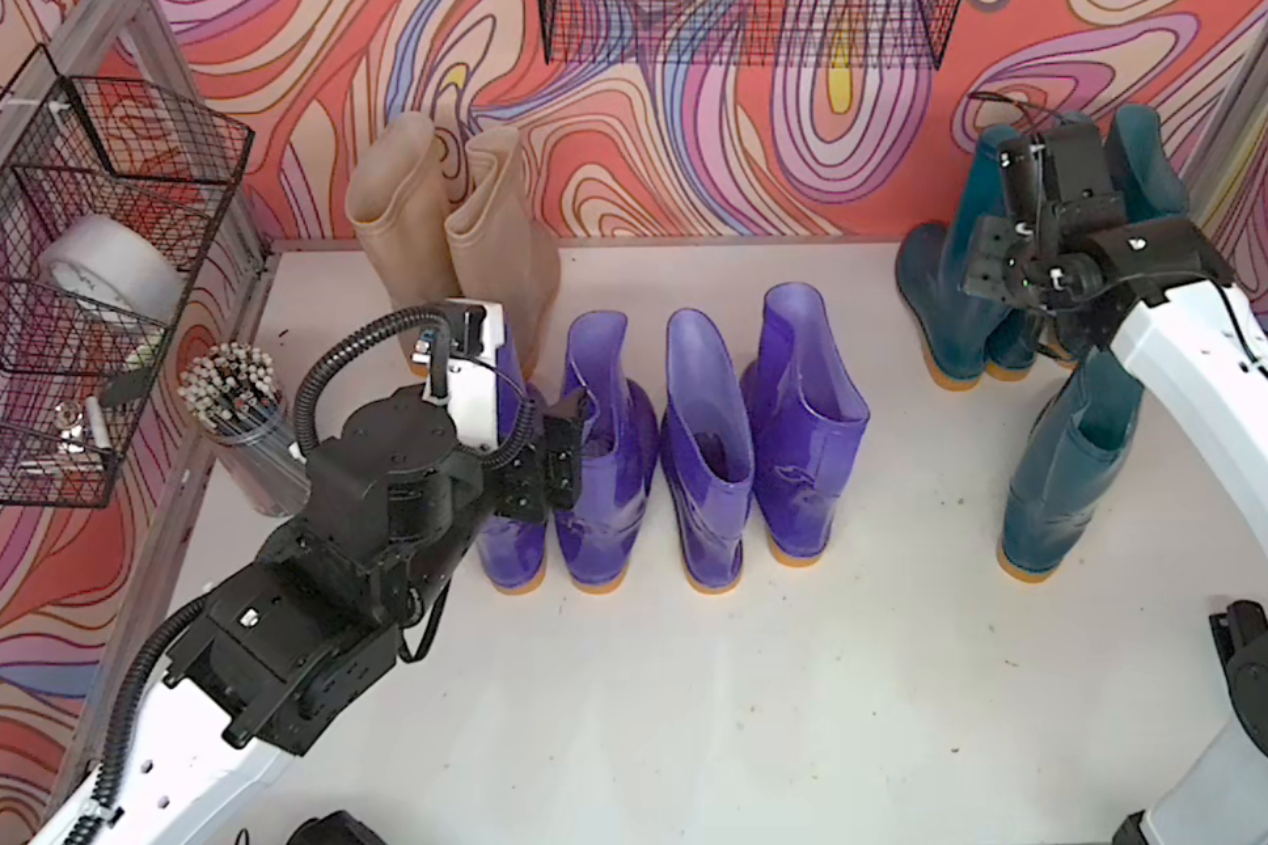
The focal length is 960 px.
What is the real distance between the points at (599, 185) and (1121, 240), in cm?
73.9
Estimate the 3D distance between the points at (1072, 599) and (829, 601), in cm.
23.7
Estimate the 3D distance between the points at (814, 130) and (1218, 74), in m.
0.455
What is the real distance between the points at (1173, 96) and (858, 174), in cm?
36.6
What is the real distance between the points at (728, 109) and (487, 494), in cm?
68.4
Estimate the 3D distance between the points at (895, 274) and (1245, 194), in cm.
41.0
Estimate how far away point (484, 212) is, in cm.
88.1
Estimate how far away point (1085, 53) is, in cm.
105.1
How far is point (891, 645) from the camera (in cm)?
90.2
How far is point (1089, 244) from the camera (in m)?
0.573
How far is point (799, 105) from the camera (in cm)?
112.6
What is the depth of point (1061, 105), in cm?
112.4
